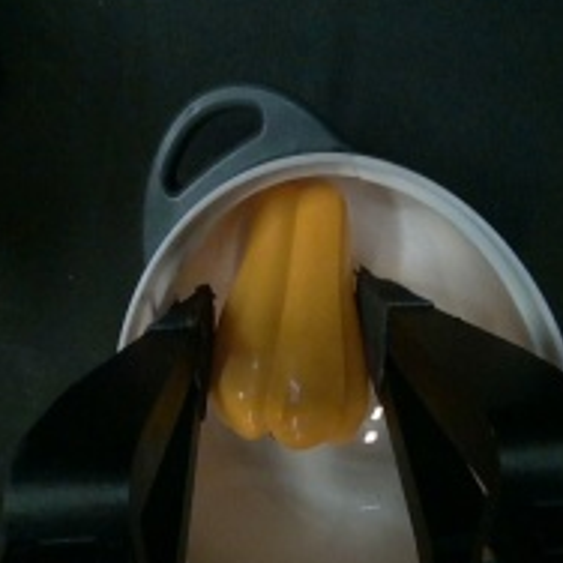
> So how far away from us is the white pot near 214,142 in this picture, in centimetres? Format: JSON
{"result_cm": 16.0}
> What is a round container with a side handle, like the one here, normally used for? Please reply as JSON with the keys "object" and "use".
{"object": "round container with a side handle", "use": "holding food or other contents"}
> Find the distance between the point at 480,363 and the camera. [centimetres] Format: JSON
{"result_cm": 9.2}
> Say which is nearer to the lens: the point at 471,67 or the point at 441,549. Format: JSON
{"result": "point at 441,549"}
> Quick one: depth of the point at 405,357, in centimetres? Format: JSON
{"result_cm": 11.0}
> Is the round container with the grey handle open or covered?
It is open, with no lid on top.
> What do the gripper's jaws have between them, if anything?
A yellow-orange, pepper-shaped object
